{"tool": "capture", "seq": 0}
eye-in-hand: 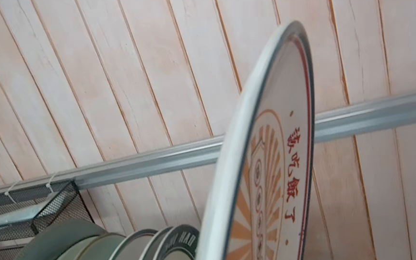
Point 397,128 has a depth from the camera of 464 mm.
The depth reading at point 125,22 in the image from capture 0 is 488 mm.
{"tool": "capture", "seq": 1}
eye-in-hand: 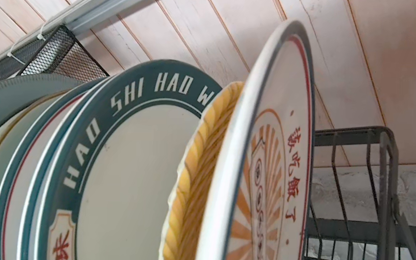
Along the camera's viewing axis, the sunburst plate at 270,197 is 154 mm out.
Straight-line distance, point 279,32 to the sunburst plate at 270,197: 75 mm.
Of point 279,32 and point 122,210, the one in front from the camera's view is point 279,32.
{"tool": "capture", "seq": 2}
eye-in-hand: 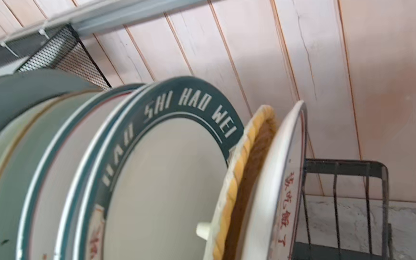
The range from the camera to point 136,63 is 510 mm.
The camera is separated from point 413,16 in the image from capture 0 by 405 mm.
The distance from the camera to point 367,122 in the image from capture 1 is 452 mm.
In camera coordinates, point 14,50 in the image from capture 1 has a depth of 512 mm.
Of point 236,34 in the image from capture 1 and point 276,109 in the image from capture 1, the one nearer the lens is point 276,109 in the image from capture 1.
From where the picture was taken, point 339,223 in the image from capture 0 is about 544 mm away.
